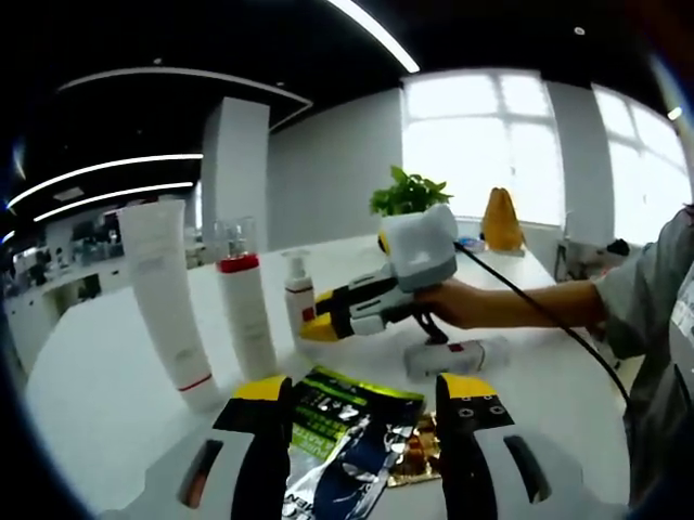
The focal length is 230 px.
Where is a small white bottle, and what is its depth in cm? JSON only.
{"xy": [299, 297], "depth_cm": 25.7}
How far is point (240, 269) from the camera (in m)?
0.19
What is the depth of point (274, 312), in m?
0.39
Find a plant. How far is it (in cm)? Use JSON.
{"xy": [413, 194], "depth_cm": 90.8}
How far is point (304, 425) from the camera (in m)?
0.16
